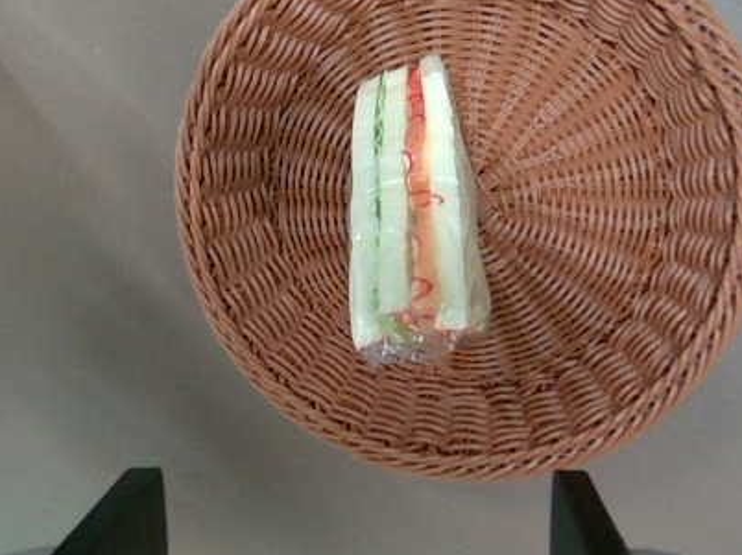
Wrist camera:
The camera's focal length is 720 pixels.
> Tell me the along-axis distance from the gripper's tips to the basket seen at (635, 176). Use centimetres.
approximately 22 cm
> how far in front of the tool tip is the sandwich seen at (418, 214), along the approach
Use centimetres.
approximately 16 cm
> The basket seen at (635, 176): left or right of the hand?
right
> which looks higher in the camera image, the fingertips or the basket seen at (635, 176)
the basket seen at (635, 176)
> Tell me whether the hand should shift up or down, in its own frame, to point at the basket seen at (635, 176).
up
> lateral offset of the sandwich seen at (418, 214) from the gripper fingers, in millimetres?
right 14 mm
